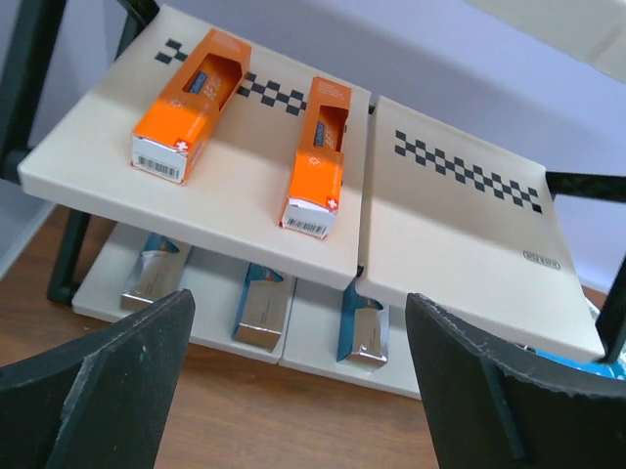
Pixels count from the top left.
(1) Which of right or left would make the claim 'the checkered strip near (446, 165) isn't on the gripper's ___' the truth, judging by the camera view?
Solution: left
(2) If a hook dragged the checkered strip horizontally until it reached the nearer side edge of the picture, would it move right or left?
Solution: right
